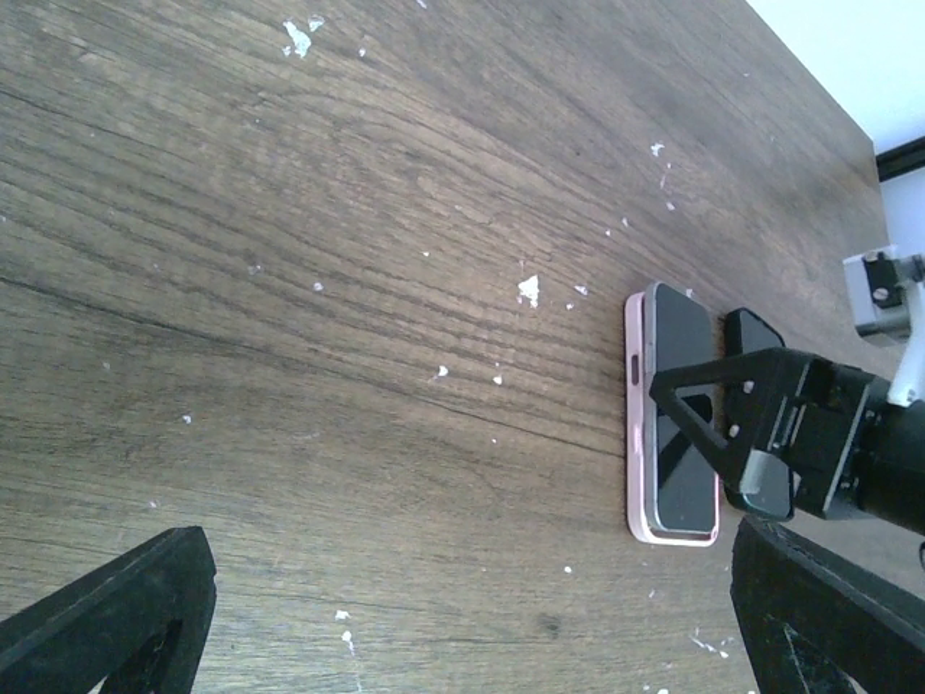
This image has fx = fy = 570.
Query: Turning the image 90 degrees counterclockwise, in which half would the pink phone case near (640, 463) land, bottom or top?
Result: top
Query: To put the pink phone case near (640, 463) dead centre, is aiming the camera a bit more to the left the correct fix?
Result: no
